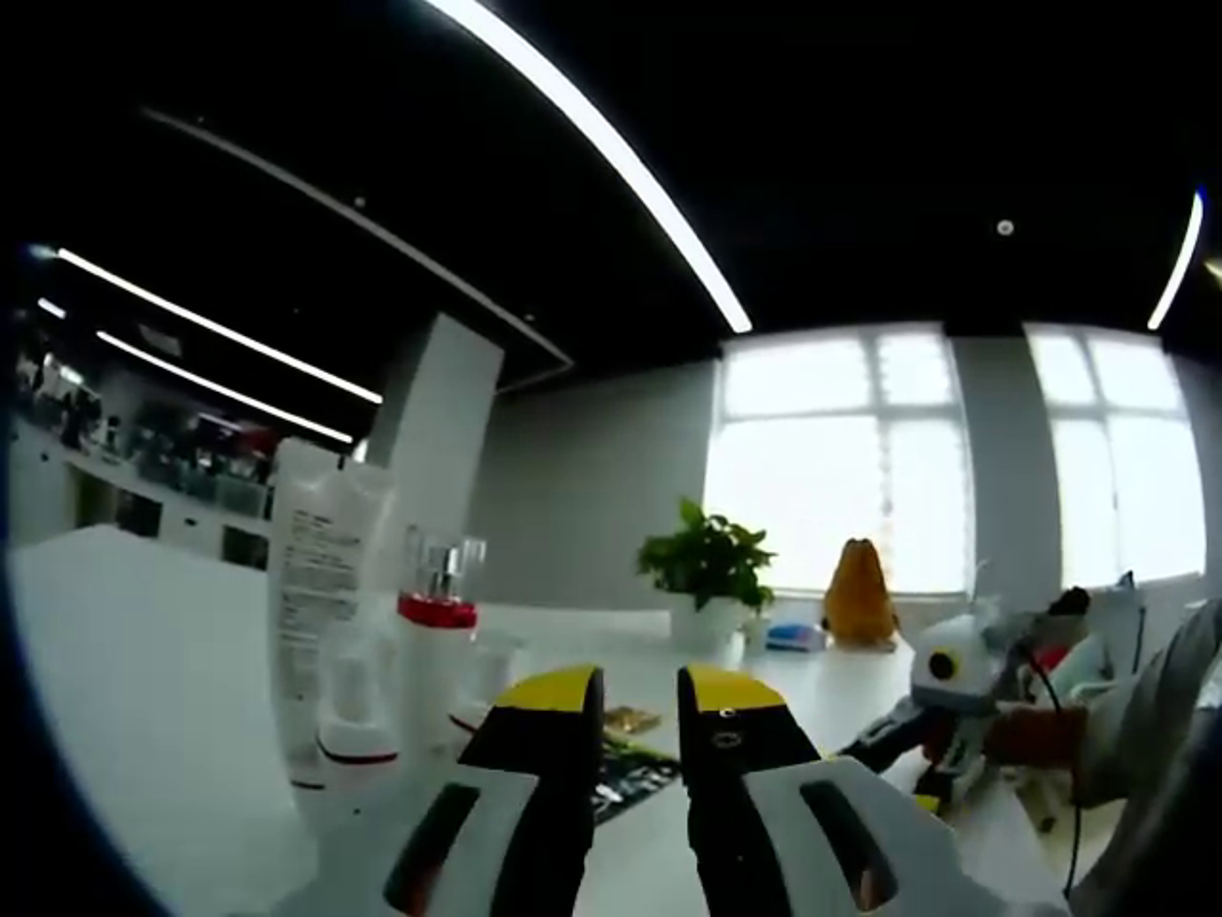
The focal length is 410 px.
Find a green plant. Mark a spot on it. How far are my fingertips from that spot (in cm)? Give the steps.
Where the fingertips would meet: at (623, 638), depth ≈ 12.4 cm
Green plant: at (715, 558), depth ≈ 96.5 cm
Ahead = object depth - fingertip depth = 96.5 - 12.4 = 84.1 cm
Right of the fingertips ≈ 20.7 cm
Down from the fingertips ≈ 13.8 cm
Distance = √(ahead² + right² + down²) = √(84.1² + 20.7² + 13.8²) = 87.7 cm
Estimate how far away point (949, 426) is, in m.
1.915
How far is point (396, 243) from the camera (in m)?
1.980
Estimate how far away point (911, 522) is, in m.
1.941
